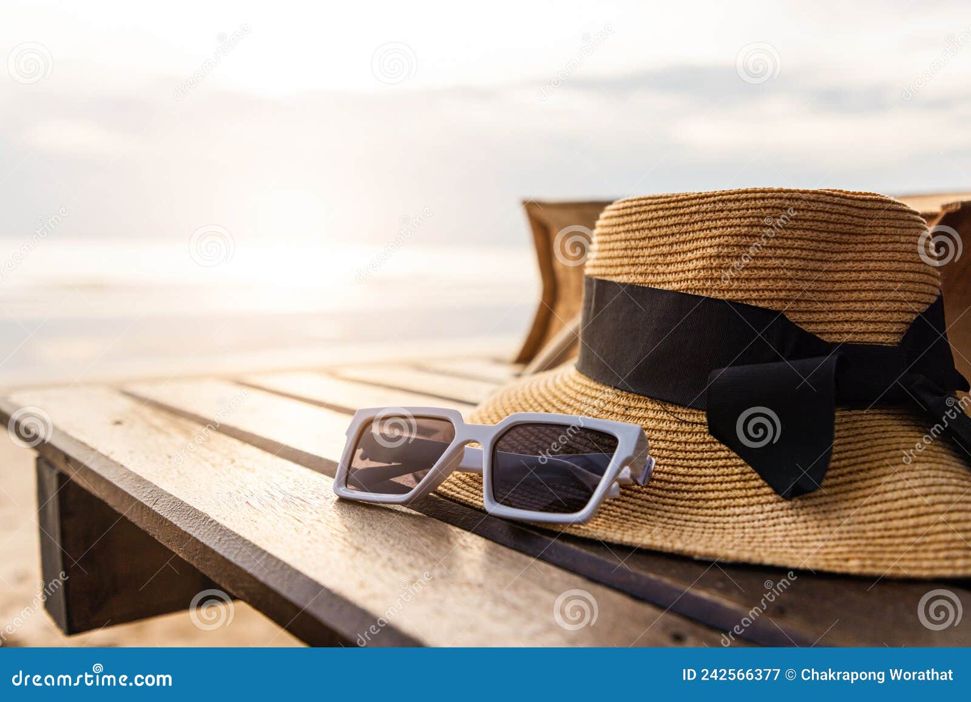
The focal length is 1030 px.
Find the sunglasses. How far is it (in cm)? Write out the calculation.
Pixel: (503, 459)
Endpoints: (346, 454), (652, 468)
Apparent span = √((652 − 346)² + (468 − 454)²) = 306 px
Physical span ≈ 14.0 cm
Distance = focal length × physical span / apparent span = 1030 × 14.0 / 306 = 47.1 cm
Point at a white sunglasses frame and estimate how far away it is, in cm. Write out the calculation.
Pixel: (483, 459)
Endpoints: (343, 454), (652, 465)
Apparent span = √((652 − 343)² + (465 − 454)²) = 309 px
Physical span ≈ 14.1 cm
Distance = focal length × physical span / apparent span = 1030 × 14.1 / 309 = 47.0 cm
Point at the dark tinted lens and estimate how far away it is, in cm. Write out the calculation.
Pixel: (550, 466)
Endpoints: (493, 477), (616, 451)
Apparent span = √((616 − 493)² + (477 − 451)²) = 126 px
Physical span ≈ 5.6 cm
Distance = focal length × physical span / apparent span = 1030 × 5.6 / 126 = 45.8 cm
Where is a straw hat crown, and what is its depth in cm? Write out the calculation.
Pixel: (778, 255)
Endpoints: (595, 232), (938, 276)
Apparent span = √((938 − 595)² + (276 − 232)²) = 346 px
Physical span ≈ 16.0 cm
Distance = focal length × physical span / apparent span = 1030 × 16.0 / 346 = 47.6 cm
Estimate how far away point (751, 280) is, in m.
0.472
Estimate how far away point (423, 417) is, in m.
0.498
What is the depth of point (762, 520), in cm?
43.4
